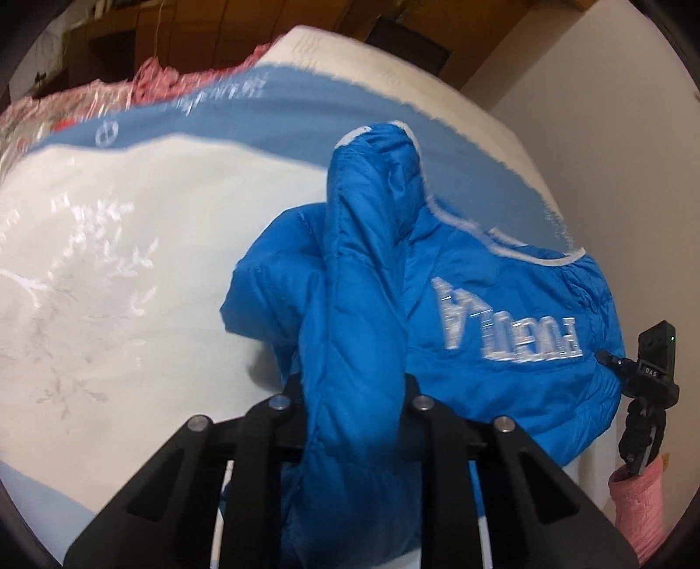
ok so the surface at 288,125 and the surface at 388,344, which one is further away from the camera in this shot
surface at 288,125

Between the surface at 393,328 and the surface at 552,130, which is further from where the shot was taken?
surface at 552,130

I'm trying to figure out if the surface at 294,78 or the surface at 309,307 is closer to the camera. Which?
surface at 309,307

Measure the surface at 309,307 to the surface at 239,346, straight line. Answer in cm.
9.5

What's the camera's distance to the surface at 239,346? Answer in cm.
16.4

